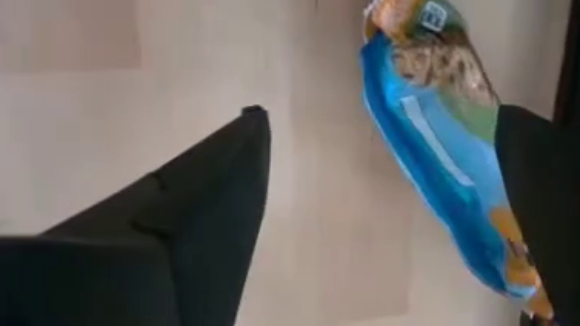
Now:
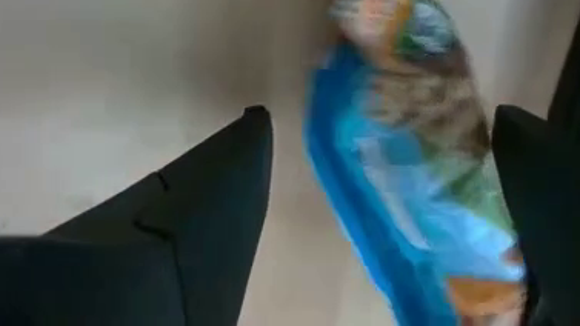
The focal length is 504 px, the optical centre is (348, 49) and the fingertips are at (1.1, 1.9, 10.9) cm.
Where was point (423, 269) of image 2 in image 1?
[473, 204]
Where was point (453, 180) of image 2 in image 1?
[473, 124]
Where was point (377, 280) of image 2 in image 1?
[440, 215]
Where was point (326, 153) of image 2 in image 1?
[386, 106]
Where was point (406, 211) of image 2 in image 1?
[448, 155]
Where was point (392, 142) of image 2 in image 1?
[425, 98]
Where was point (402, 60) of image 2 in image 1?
[415, 38]
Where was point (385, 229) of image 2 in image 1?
[438, 172]
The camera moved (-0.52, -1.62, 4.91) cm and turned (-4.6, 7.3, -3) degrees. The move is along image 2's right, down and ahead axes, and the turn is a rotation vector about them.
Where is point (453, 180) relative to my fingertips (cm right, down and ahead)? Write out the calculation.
Same point in image 1: (473, 124)
Lens distortion: small
Corrected for the turn = (473, 124) rotated by (4.6, -7.3, 3) degrees = (403, 86)
Shift in y = 86 - 180 = -94 px
Pixels from centre = 86 - 49 = 37 px
Depth = (focal length * move down - pixels from centre * move ahead) / shift = (504 * (-1.62) - 37 * 4.91) / (-94) = (-816.48 - 181.67) / (-94) = -998.15 / (-94) = 10.6 cm
Right of the camera = (x - centre x) * depth / focal length = (453 - 348) * 10.6 / 504 = 2.2 cm
Down from the camera = (y - centre y) * depth / focal length = (180 - 49) * 10.6 / 504 = 2.8 cm
From the fingertips = (right, down, depth) - fingertips = (2.2, 2.8, 10.6) - (1.1, 1.9, 10.9) = (1.1, 0.9, -0.3) cm
Between the fingers? yes
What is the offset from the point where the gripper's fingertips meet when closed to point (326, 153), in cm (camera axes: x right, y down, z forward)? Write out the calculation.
Same point in image 1: (386, 106)
Lens distortion: small
Corrected for the turn = (386, 106) rotated by (4.6, -7.3, 3) degrees = (320, 65)
Shift in y = 65 - 153 = -88 px
Pixels from centre = 65 - 49 = 16 px
Depth = (focal length * move down - pixels from centre * move ahead) / shift = (504 * (-1.62) - 16 * 4.91) / (-88) = (-816.48 - 78.56) / (-88) = -895.04 / (-88) = 10.2 cm
Right of the camera = (x - centre x) * depth / focal length = (326 - 348) * 10.2 / 504 = -0.4 cm
Down from the camera = (y - centre y) * depth / focal length = (153 - 49) * 10.2 / 504 = 2.1 cm
From the fingertips = (right, down, depth) - fingertips = (-0.4, 2.1, 10.2) - (1.1, 1.9, 10.9) = (-1.5, 0.2, -0.7) cm
Between the fingers? yes
